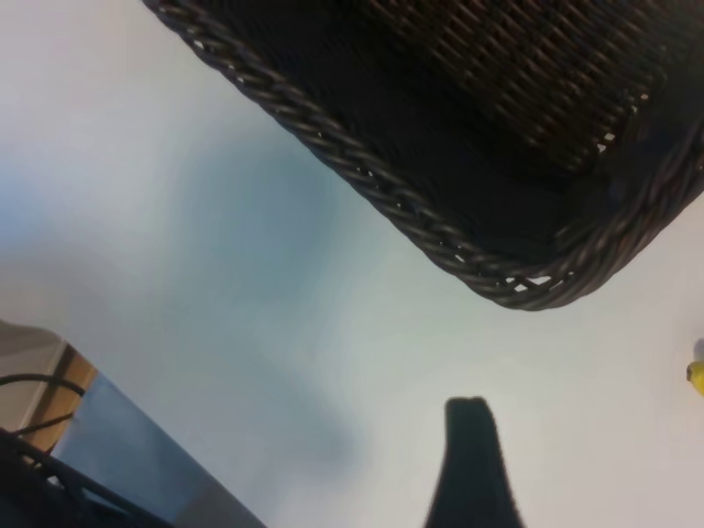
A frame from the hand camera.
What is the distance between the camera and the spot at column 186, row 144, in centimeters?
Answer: around 32.4 cm
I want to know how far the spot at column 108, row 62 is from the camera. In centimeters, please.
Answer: around 34.0 cm
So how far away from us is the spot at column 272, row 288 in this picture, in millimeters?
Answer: around 309 mm
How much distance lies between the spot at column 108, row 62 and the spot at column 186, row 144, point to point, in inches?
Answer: around 2.9 in
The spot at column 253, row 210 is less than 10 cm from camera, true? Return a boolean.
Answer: false
